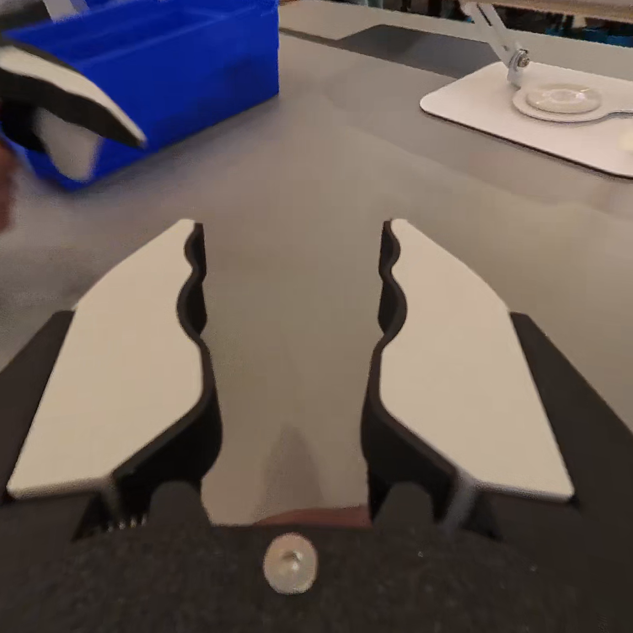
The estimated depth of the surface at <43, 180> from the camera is 40.9 cm.
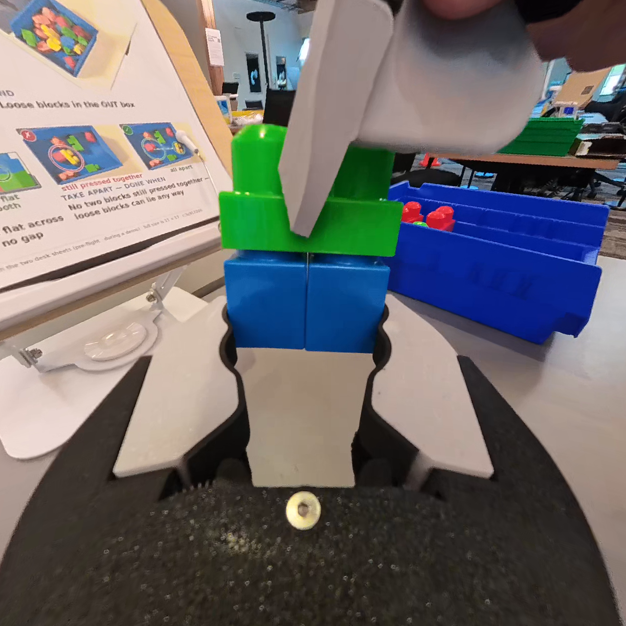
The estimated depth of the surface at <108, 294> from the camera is 19.9 cm.
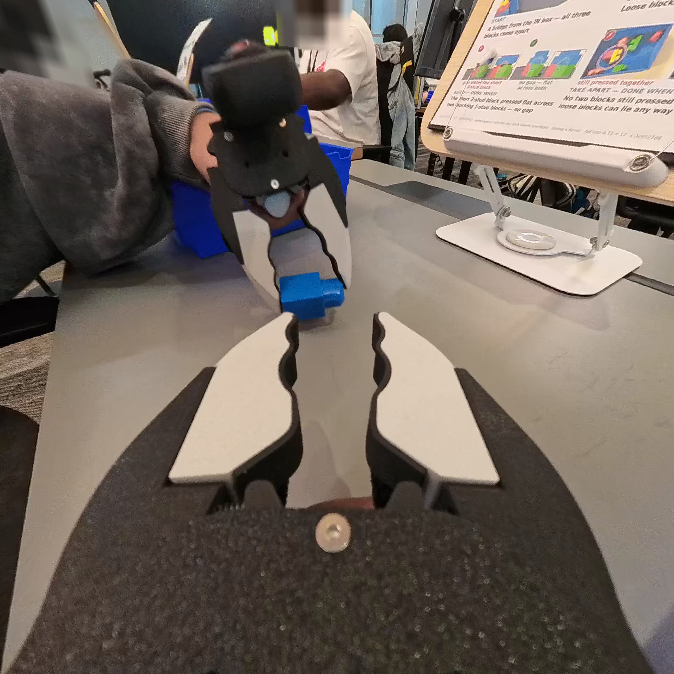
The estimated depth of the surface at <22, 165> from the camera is 25.6 cm.
